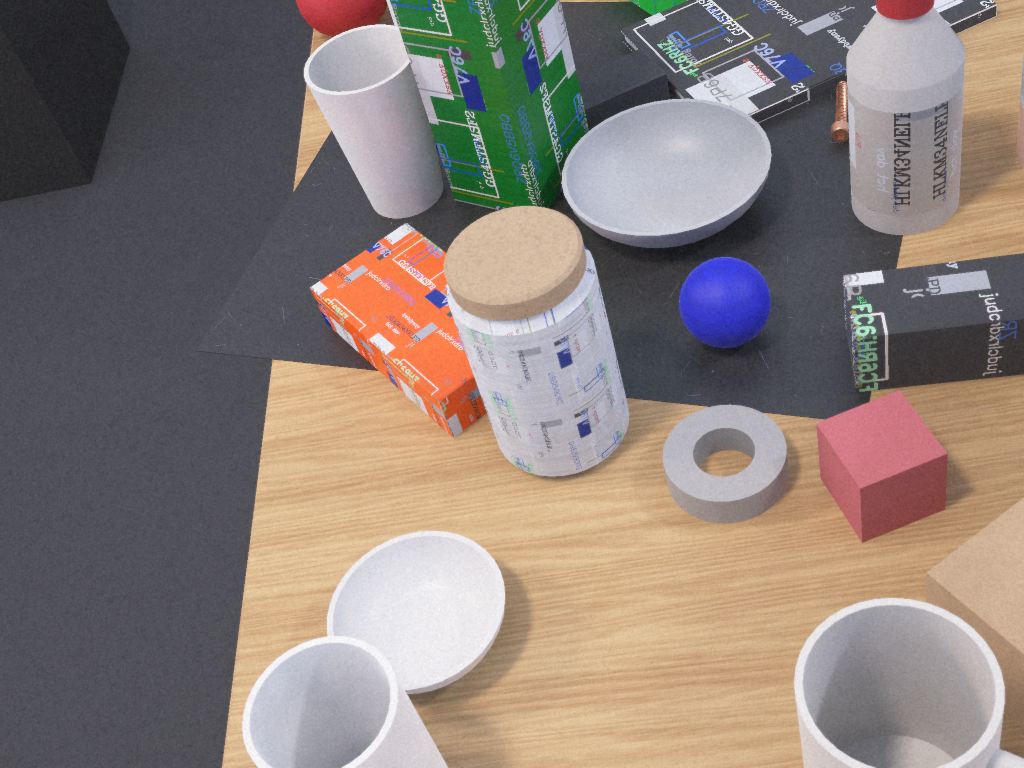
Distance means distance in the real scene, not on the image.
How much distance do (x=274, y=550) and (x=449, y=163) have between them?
0.950 feet

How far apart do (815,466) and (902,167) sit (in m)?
0.186

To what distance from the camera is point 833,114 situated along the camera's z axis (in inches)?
34.19

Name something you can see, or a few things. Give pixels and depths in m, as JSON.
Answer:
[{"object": "ball", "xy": [725, 302], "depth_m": 0.716}, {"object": "book", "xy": [767, 47], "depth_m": 0.916}]

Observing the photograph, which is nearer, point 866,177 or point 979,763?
point 979,763

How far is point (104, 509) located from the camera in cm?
201.0

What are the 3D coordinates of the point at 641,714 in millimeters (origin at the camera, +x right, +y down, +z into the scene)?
(60, 154, 614)

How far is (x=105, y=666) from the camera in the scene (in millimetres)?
1813

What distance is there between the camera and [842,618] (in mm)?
501

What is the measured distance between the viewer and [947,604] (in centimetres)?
56.5

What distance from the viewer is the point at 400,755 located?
54.0cm

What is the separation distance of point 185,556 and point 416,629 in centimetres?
132.2

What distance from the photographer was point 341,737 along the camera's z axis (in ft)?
2.012

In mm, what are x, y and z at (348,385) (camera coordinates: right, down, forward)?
(-99, 1, 800)

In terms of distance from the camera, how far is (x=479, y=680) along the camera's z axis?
64.5cm

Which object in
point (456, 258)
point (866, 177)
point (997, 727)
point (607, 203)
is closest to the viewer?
point (997, 727)

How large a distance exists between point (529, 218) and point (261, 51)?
229.5cm

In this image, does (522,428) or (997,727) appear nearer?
(997,727)
